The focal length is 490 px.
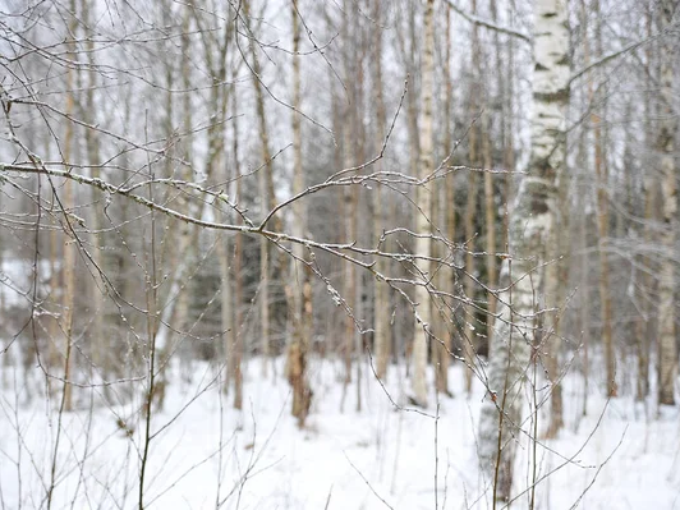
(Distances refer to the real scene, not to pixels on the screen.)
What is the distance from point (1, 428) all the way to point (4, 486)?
8.46 ft

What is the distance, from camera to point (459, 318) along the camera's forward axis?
1.55 metres

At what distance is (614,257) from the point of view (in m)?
12.0

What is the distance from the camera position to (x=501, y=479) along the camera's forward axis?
3.80 meters

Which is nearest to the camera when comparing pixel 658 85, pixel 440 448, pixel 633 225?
pixel 440 448

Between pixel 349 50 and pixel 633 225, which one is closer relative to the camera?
pixel 349 50

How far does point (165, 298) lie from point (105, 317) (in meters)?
5.36

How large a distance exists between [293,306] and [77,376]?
19.8 ft

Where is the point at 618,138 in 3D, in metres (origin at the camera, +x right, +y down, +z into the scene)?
(4.26, -1.78, 7.57)

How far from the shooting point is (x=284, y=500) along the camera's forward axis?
12.1 feet

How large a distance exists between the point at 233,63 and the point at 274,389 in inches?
225

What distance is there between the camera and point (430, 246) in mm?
7641

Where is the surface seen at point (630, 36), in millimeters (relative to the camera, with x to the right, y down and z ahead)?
(3994, -3003, 6785)

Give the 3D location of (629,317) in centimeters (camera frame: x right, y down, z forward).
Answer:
(513, 111, 875)

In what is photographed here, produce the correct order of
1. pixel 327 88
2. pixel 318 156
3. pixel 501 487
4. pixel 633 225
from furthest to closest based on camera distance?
pixel 318 156 > pixel 633 225 > pixel 327 88 > pixel 501 487

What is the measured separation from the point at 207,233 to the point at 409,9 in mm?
5711

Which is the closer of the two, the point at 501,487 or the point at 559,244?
the point at 501,487

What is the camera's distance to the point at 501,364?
13.3 ft

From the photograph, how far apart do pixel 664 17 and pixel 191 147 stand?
21.8ft

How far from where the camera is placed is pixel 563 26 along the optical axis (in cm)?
415

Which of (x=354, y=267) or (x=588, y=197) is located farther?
(x=588, y=197)

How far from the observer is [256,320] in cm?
1216

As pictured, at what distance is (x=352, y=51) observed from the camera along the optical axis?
8515 mm
